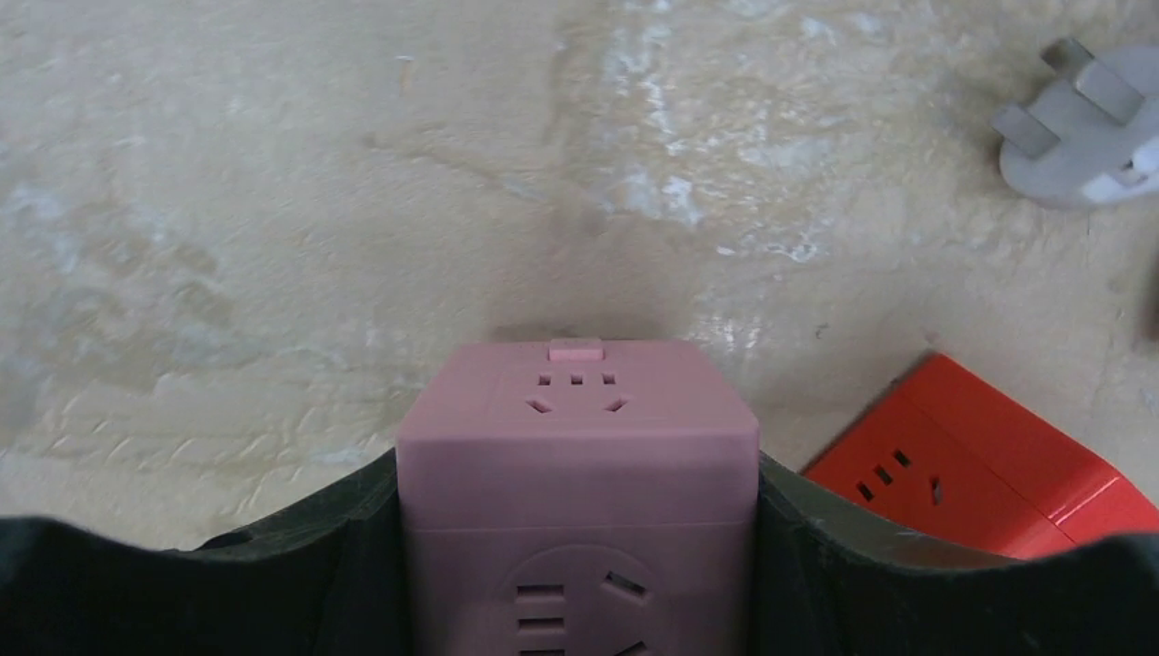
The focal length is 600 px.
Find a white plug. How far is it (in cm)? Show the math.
Pixel: (1080, 146)
Edge pixels: (1074, 40), (1074, 207)
Size in the image = 207 - 40 = 167 px
True size: about 3.5 cm
Depth = focal length * true size / size in the image = 600 * 3.5 / 167 = 12.6 cm
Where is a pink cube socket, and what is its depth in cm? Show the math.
Pixel: (581, 440)
Edge pixels: (401, 498), (756, 498)
Size in the image = 756 - 401 = 355 px
True size: about 5.6 cm
Depth = focal length * true size / size in the image = 600 * 5.6 / 355 = 9.5 cm
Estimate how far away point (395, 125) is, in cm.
13.7
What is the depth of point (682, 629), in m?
0.099
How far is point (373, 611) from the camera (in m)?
0.087
